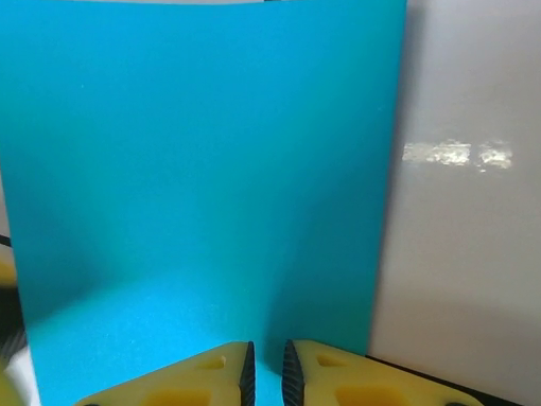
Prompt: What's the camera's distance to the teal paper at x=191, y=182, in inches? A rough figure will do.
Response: 4

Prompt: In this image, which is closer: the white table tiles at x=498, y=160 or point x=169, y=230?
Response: white table tiles at x=498, y=160

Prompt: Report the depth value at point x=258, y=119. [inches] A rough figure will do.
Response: 3

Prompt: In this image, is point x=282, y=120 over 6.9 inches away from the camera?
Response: nope

